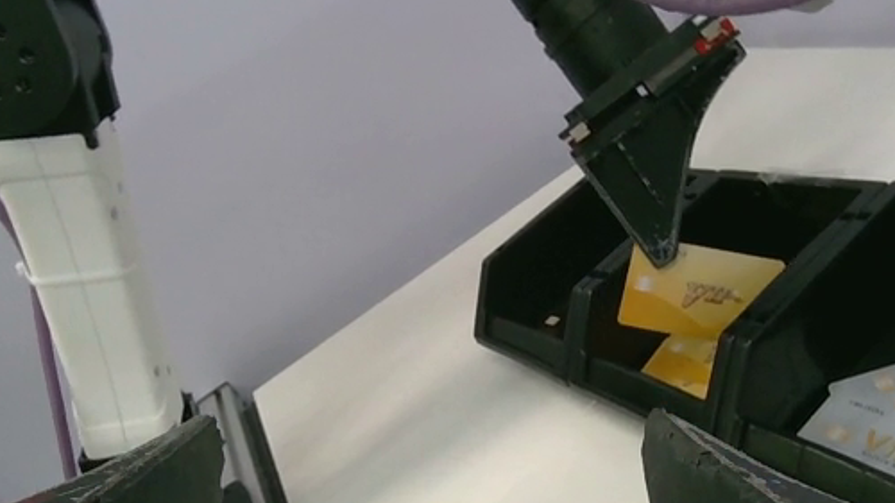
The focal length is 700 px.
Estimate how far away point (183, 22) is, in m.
0.68
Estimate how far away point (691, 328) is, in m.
0.42
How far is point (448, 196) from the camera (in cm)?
84.3
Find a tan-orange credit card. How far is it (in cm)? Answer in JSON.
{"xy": [693, 298], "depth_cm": 41.4}
